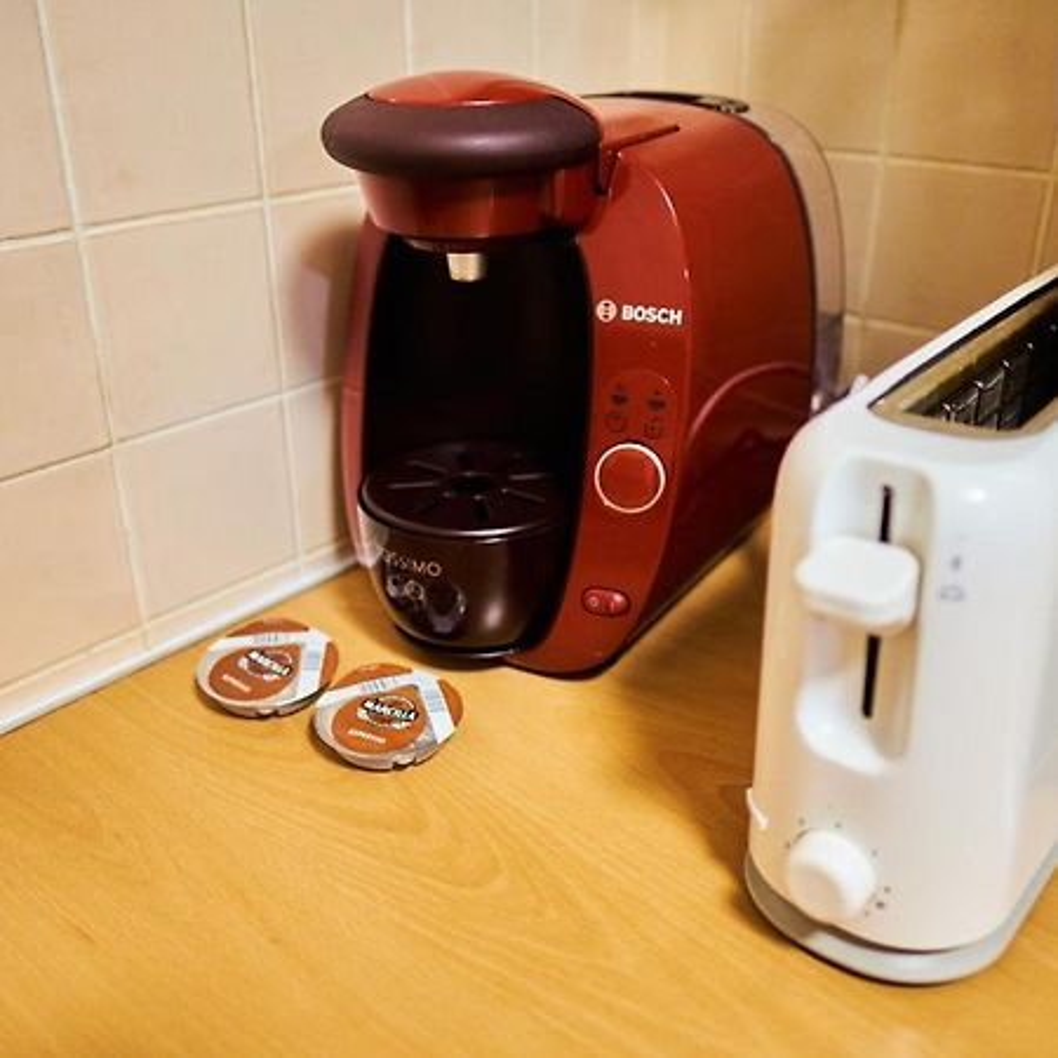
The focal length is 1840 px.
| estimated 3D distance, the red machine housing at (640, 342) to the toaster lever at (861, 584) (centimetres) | 21.6 |
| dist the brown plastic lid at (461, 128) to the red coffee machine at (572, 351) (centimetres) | 15.4 |
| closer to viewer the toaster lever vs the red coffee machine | toaster lever |
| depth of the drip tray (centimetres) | 88.1 |
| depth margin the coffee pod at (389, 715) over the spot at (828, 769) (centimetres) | 15.2 |
